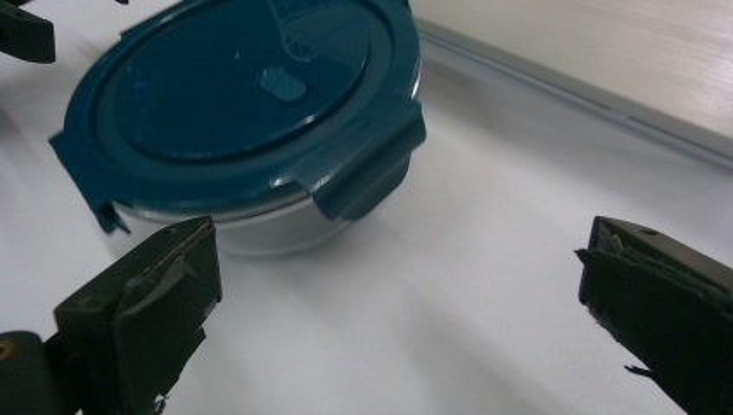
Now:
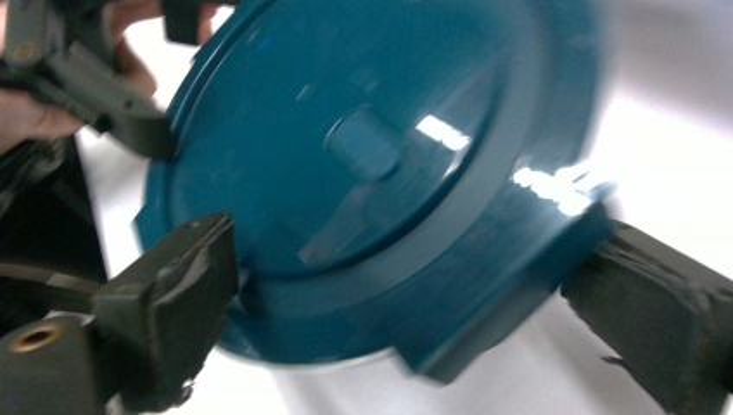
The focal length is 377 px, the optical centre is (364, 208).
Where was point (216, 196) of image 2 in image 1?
[143, 130]
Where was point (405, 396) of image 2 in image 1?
[282, 314]
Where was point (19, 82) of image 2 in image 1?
out of view
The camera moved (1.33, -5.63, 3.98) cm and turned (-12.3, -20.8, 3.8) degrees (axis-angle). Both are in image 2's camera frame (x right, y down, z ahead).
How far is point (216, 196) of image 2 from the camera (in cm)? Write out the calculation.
In image 1: (143, 130)
Lens distortion: small
Corrected for the turn = (143, 130) rotated by (12.3, 20.8, -3.8) degrees = (286, 66)
Parallax in y = 66 - 196 = -130 px
Pixels from centre = 66 - 208 = -142 px
Depth = (focal length * move down - pixels from centre * move ahead) / parallax = (377 * (-5.63) - (-142) * 3.98) / (-130) = (-2122.51 - (-565.16)) / (-130) = -1557.35 / (-130) = 12.0 cm
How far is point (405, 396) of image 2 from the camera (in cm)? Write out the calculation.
In image 1: (282, 314)
Lens distortion: small
Corrected for the turn = (282, 314) rotated by (12.3, 20.8, -3.8) degrees = (426, 230)
Parallax in y = 230 - 396 = -166 px
Pixels from centre = 230 - 208 = 22 px
Depth = (focal length * move down - pixels from centre * move ahead) / parallax = (377 * (-5.63) - 22 * 3.98) / (-166) = (-2122.51 - 87.56) / (-166) = -2210.07 / (-166) = 13.3 cm
